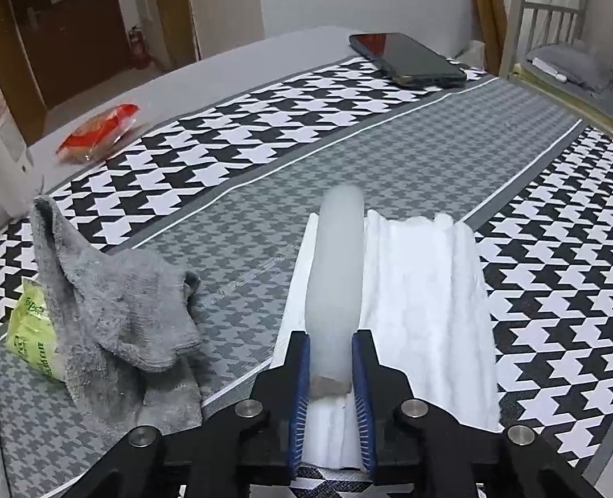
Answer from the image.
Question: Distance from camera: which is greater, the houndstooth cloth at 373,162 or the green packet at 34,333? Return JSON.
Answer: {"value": "houndstooth cloth"}

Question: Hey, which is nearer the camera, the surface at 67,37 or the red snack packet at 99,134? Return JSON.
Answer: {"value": "red snack packet at 99,134"}

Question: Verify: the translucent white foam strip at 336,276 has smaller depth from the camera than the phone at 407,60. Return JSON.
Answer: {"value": true}

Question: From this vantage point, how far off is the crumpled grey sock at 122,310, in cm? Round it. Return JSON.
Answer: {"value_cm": 10}

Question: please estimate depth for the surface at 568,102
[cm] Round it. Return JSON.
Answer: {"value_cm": 90}

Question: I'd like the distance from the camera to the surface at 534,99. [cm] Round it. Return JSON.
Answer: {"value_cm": 28}

